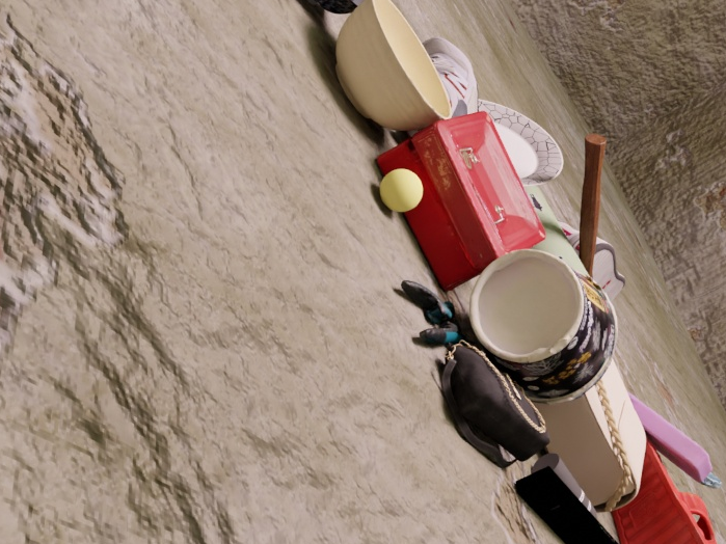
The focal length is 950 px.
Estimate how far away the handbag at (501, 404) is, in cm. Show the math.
Edges: (440, 361), (534, 456)
True size: about 11.4 cm
Size in pixels = sqrt((534 - 440)^2 + (456 - 361)^2) = 134 px
Distance = focal length * true size / size in pixels = 950 * 11.4 / 134 = 80.8 cm
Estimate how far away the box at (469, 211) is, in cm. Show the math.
Edges: (426, 126), (496, 258)
True size: about 15.2 cm
Size in pixels = sqrt((496 - 426)^2 + (258 - 126)^2) = 149 px
Distance = focal length * true size / size in pixels = 950 * 15.2 / 149 = 96.9 cm
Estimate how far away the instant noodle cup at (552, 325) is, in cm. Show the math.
Edges: (489, 264), (600, 378)
True size: about 14.7 cm
Size in pixels = sqrt((600 - 489)^2 + (378 - 264)^2) = 159 px
Distance = focal length * true size / size in pixels = 950 * 14.7 / 159 = 87.8 cm
